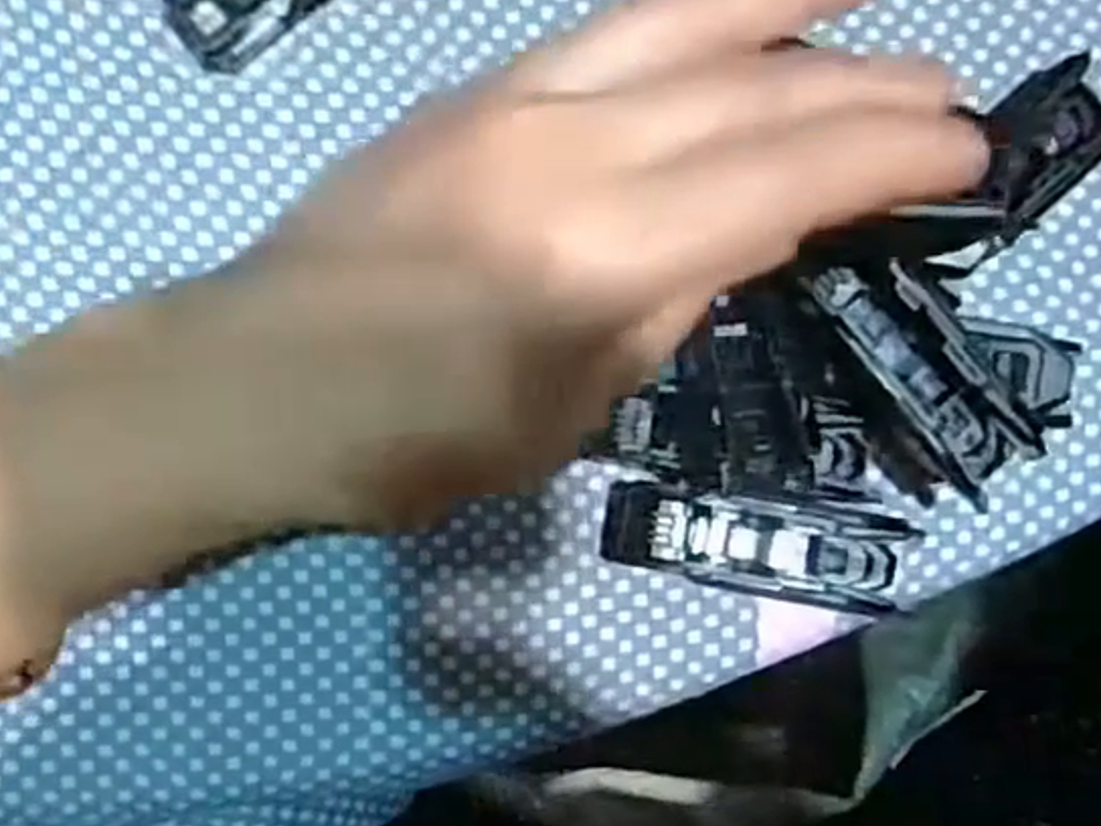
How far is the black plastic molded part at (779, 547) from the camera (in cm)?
27.3
